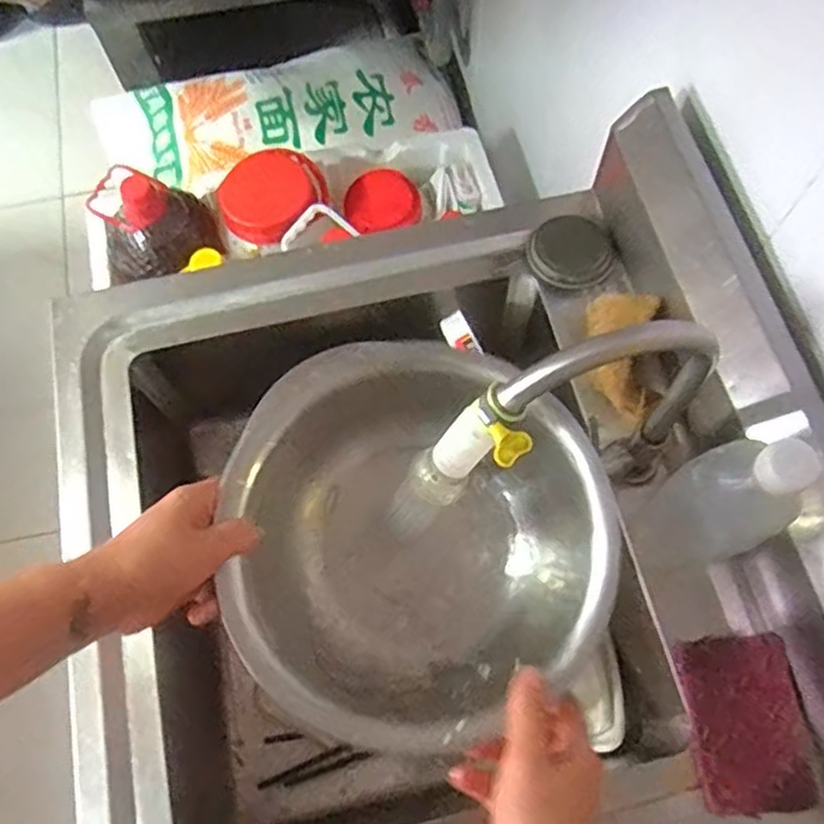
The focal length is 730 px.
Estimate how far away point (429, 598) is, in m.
0.48
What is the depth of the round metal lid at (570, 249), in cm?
72.5
